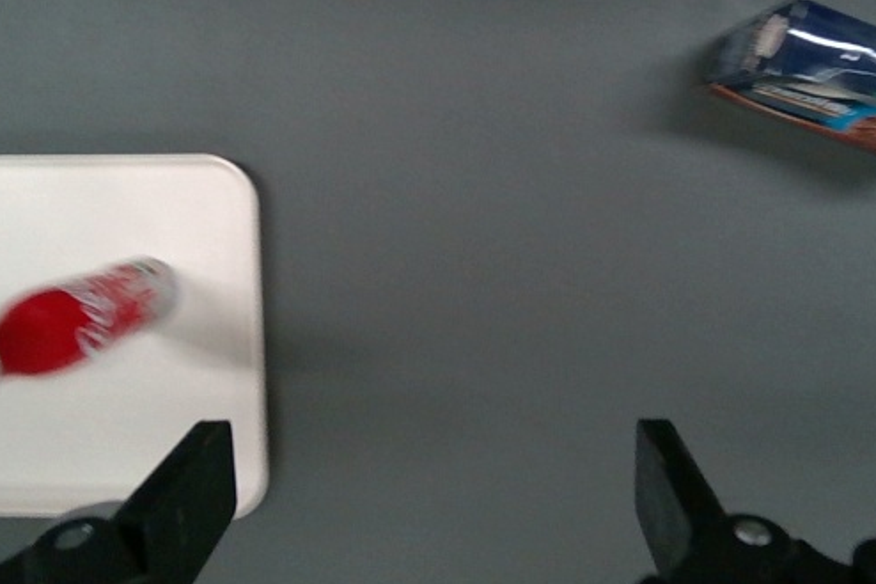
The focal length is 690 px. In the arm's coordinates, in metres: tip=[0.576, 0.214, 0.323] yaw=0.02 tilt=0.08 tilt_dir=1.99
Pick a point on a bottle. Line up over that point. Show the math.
Bottle: at (59, 325)
Going straight down, the gripper lands at: (475, 246)
Offset right in the picture ~ -0.230 m
Offset up in the picture ~ -0.026 m
Picture right, in the arm's axes = (cos(yaw), sin(yaw)) = (cos(0.02), sin(0.02)) = (1.000, 0.020)
Picture up, in the arm's axes = (-sin(yaw), cos(yaw)) = (-0.020, 1.000)
Move = offset right * picture right + offset up * picture up = -0.230 * (1.000, 0.020) + (-0.026) * (-0.020, 1.000) = (-0.229, -0.031) m
New position = tip + move = (0.576, 0.214) + (-0.229, -0.031) = (0.347, 0.183) m
Distance to move = sqrt((-0.229)**2 + (-0.031)**2) = 0.231 m
Lined up to begin with (within 0.02 m)? 0.231 >= 0.02, so no
